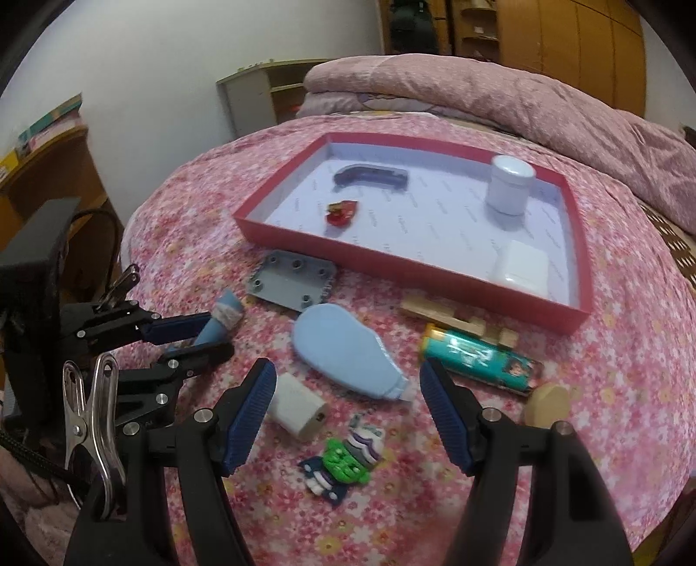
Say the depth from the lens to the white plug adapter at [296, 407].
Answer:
122 mm
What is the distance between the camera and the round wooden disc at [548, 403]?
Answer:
104 mm
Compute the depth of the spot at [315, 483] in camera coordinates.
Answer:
111 mm
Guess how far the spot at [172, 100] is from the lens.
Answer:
925 mm
